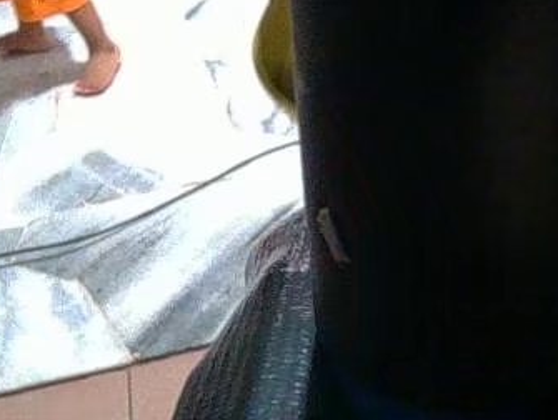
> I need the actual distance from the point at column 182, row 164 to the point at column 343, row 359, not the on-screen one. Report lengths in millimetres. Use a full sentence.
Measured point to point, the point at column 182, row 164 and the point at column 343, row 359 are 1147 mm apart.
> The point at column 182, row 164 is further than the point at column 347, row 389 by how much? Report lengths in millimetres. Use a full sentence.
The front-to-back separation from the point at column 347, row 389 back to the point at column 182, row 164 is 1130 mm.
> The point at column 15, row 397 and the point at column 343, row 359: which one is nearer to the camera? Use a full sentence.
Of the point at column 15, row 397 and the point at column 343, row 359, nearest the camera position is the point at column 343, row 359.
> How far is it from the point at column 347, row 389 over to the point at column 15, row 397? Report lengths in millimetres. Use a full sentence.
Going straight from the point at column 347, row 389 to the point at column 15, row 397 covers 963 mm.
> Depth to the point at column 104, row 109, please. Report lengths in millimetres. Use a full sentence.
The point at column 104, row 109 lies at roughly 1320 mm from the camera.
